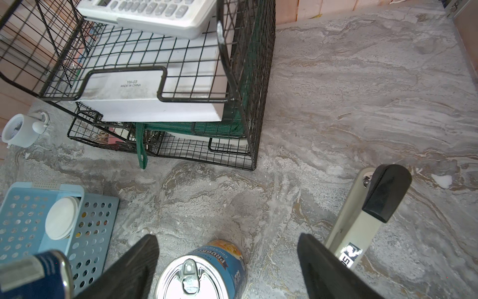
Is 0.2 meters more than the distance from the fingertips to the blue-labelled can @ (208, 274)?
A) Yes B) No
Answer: A
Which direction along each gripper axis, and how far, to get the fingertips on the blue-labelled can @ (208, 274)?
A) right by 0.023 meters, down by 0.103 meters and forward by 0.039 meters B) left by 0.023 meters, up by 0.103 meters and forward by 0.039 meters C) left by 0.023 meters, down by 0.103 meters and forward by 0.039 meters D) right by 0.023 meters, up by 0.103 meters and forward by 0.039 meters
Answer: C
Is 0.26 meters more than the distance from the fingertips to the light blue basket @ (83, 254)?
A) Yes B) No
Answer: B
